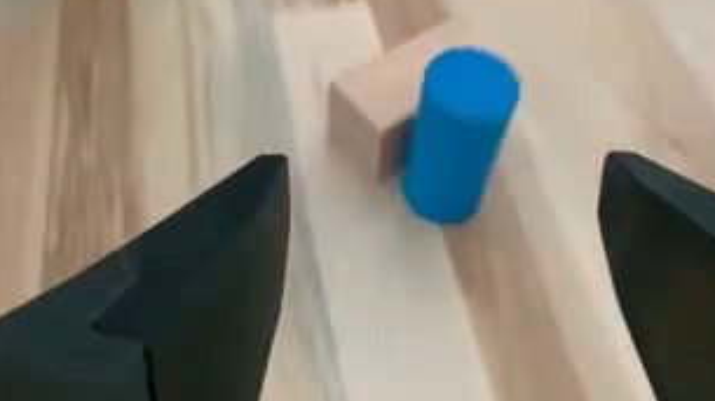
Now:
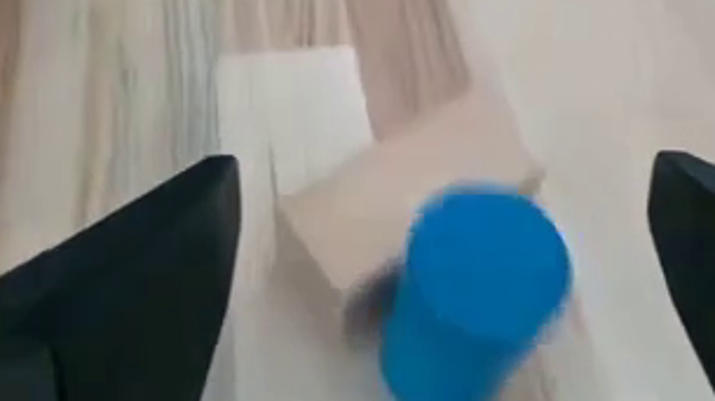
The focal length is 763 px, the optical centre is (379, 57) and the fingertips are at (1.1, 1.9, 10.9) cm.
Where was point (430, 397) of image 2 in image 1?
[439, 201]
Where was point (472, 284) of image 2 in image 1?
[466, 95]
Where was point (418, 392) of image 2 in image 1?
[430, 200]
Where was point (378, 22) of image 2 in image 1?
out of view
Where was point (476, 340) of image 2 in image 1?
[470, 127]
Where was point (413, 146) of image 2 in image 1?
[415, 46]
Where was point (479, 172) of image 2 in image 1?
[463, 44]
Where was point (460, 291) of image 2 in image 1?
[459, 99]
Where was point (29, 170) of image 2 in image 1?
[149, 80]
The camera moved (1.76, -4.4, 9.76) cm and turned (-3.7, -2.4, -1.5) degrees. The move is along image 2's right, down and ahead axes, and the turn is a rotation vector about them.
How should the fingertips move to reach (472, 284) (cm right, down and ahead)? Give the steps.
In image 1: (466, 95)
Lens distortion: small
Corrected for the turn = (466, 95) rotated by (3.7, 2.4, 1.5) degrees = (498, 48)
Disparity in y = 48 - 284 = -236 px
Pixels from centre = 48 - 57 = -9 px
Depth = (focal length * move down - pixels from centre * move ahead) / disparity = (763 * (-4.4) - (-9) * 9.76) / (-236) = (-3357.2 - (-87.84)) / (-236) = -3269.36 / (-236) = 13.9 cm
Right of the camera = (x - centre x) * depth / focal length = (472 - 379) * 13.9 / 763 = 1.7 cm
Down from the camera = (y - centre y) * depth / focal length = (284 - 57) * 13.9 / 763 = 4.1 cm
From the fingertips = (right, down, depth) - fingertips = (1.7, 4.1, 13.9) - (1.1, 1.9, 10.9) = (0.6, 2.2, 3.0) cm
Would closing now pinch that exact spot? no
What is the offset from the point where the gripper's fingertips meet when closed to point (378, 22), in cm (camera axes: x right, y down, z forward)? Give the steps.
In image 1: out of view, so can't triangulate
Estimated depth ~ 25.5 cm
Right of the camera = (x - centre x) * depth / focal length = (378 - 379) * 25.5 / 763 = 0.0 cm
Down from the camera = (y - centre y) * depth / focal length = (22 - 57) * 25.5 / 763 = -1.2 cm
From the fingertips = (right, down, depth) - fingertips = (0.0, -1.2, 25.5) - (1.1, 1.9, 10.9) = (-1.1, -3.1, 14.6) cm
Would closing now pinch that exact spot? no
